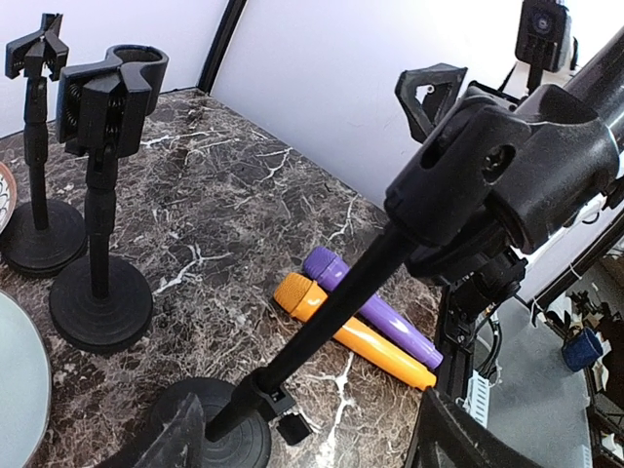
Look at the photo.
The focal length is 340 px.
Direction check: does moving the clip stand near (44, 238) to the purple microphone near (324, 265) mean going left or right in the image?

Right

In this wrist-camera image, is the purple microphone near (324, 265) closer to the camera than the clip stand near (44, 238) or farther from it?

Farther

